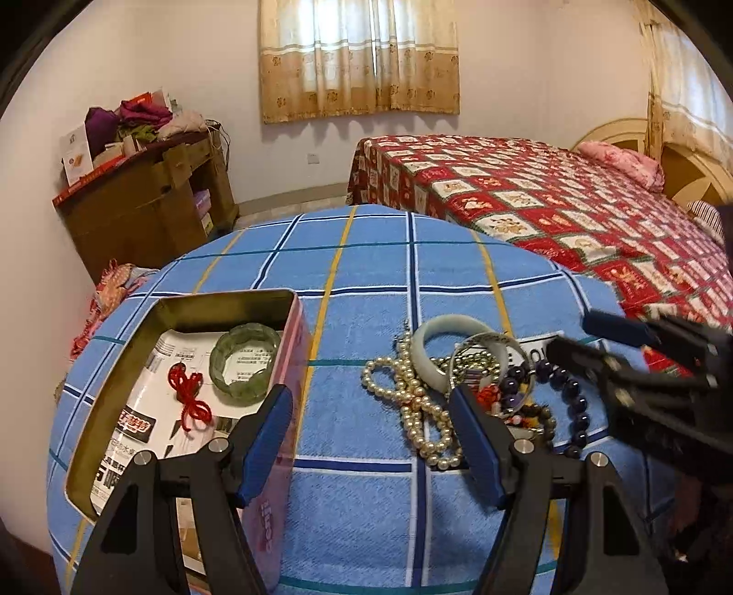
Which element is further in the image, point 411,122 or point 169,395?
point 411,122

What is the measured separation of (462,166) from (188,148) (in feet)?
4.235

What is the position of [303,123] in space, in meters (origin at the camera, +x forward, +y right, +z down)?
(1.655, -0.479, -1.386)

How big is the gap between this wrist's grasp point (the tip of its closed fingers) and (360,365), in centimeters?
7.1

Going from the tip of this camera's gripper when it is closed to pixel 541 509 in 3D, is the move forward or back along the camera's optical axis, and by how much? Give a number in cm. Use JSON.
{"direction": "back", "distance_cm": 8.4}

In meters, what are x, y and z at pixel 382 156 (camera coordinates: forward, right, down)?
(0.826, 0.043, -0.526)

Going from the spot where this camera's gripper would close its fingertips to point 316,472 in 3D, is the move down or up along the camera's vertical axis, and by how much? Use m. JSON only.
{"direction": "down", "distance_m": 0.057}

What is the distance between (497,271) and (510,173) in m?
0.532

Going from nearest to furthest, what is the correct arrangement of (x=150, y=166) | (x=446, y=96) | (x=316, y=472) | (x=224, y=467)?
(x=224, y=467) → (x=316, y=472) → (x=150, y=166) → (x=446, y=96)

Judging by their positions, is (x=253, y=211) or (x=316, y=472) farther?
(x=253, y=211)

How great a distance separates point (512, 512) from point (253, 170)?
2.282 m

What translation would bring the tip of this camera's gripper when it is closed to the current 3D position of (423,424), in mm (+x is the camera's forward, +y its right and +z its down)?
(35, 34, 34)

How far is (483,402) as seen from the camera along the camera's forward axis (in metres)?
0.151

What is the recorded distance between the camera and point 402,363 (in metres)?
0.192

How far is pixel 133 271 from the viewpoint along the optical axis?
85.5 centimetres

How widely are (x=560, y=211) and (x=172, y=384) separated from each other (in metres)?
0.614

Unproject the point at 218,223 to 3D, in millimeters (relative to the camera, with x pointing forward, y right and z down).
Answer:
(1666, -1037, -632)

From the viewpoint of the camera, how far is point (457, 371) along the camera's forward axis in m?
0.167

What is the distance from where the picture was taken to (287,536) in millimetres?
115

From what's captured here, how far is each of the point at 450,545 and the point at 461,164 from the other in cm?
78.0

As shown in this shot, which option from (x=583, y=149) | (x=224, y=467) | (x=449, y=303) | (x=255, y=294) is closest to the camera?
(x=224, y=467)

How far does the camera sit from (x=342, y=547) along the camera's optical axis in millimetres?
110

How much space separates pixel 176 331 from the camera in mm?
226

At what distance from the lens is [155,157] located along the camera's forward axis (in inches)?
27.08

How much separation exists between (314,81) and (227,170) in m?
0.920

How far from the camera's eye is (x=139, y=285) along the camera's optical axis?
83.7 cm

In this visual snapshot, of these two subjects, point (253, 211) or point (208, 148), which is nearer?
point (208, 148)
